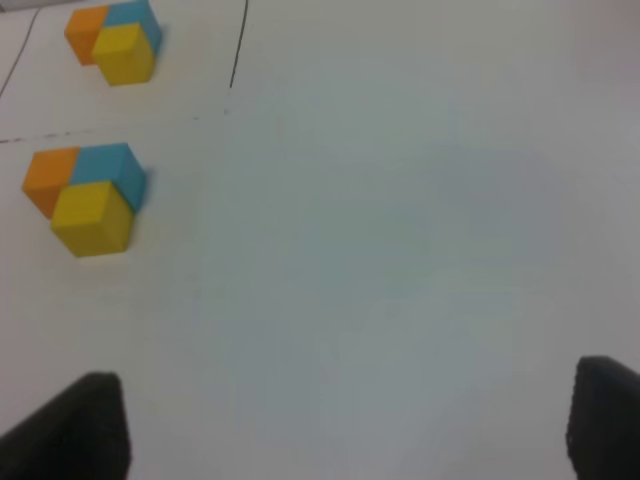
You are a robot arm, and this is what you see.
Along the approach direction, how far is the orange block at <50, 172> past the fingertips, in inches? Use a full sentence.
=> Ignoring sideways offset, the orange block at <50, 172> is ahead of the fingertips along the gripper's pointing direction by 13.8 in.
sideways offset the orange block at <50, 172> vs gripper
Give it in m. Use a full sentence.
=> Centering the tool tip on the orange block at <50, 172> calls for a sideways translation of 0.207 m left.
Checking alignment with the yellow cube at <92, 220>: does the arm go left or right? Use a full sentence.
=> To bring the tool in line with the yellow cube at <92, 220>, nudge it left.
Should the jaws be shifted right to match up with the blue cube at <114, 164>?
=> no
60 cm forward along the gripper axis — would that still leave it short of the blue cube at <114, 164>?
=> no
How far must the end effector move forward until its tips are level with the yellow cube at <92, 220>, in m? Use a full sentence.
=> The gripper's remaining advance to be level with the yellow cube at <92, 220> is 0.298 m.
